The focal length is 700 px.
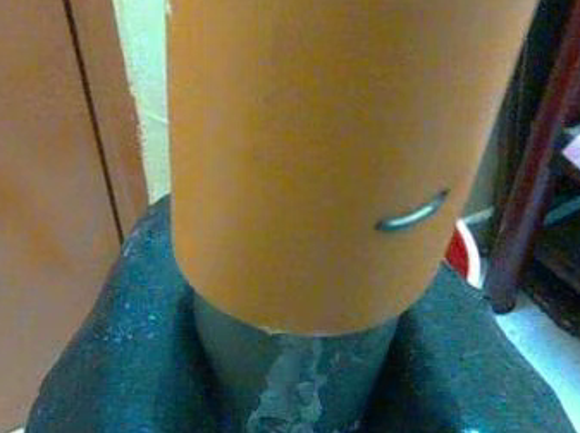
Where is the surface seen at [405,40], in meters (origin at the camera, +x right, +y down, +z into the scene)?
(0.009, -0.014, 0.055)

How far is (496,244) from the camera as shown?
36.99 inches

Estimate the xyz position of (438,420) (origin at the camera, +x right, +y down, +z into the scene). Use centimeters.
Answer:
(1.3, 1.8, 6.4)

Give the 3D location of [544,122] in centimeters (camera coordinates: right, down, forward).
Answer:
(27.5, -10.2, 79.3)

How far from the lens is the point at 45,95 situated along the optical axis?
58.8 centimetres

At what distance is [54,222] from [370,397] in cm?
64.7

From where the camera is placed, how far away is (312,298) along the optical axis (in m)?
0.060

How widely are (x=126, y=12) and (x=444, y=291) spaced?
56.2cm

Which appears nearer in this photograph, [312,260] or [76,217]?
[312,260]

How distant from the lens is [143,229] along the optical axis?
0.077 m

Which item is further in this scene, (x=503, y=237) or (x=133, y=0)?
(x=503, y=237)

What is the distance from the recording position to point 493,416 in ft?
0.207

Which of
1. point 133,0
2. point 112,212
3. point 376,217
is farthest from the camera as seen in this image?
point 112,212

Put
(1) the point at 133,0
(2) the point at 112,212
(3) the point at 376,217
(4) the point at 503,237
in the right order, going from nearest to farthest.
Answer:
(3) the point at 376,217 < (1) the point at 133,0 < (2) the point at 112,212 < (4) the point at 503,237

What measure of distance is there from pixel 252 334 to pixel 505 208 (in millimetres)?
888

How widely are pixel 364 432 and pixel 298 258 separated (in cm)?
3.2

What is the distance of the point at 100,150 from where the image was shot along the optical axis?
0.658 m

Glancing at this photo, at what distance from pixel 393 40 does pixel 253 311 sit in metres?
0.025

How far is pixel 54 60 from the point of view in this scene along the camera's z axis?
57.3 cm

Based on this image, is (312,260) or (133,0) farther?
(133,0)

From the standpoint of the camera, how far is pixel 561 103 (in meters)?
0.768

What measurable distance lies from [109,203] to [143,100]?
0.119 m

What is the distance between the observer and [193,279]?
0.063 meters
